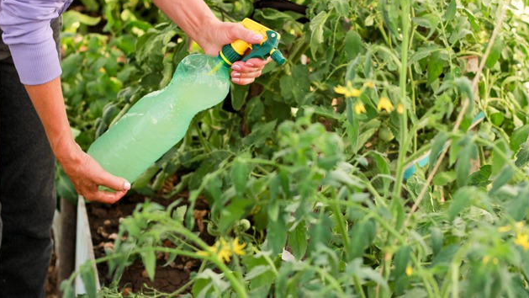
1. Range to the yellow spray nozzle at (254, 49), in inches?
75.6in
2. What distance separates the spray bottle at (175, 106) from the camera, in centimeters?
200.7cm
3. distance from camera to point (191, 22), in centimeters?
206.8cm
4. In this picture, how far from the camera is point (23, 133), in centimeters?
210.7cm
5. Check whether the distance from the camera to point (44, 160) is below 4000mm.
Yes
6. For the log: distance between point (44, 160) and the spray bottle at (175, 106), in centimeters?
32.1cm
